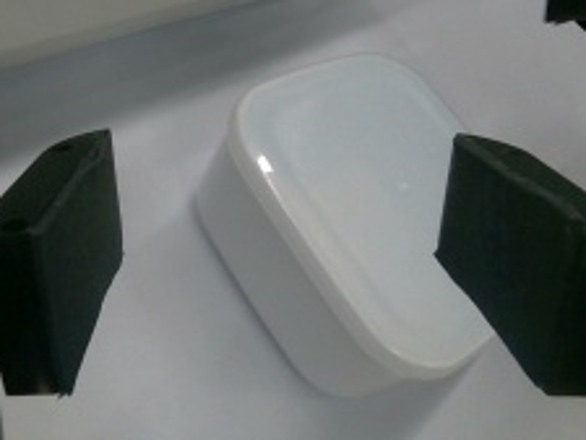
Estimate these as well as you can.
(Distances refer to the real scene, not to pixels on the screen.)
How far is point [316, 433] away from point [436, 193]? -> 0.106 m
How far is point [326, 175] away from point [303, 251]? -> 0.032 m
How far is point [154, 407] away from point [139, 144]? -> 0.115 m
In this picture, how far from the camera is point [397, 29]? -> 0.394 m
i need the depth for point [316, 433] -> 0.228 m
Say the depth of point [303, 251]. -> 0.192 m
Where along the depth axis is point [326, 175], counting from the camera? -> 0.208 m
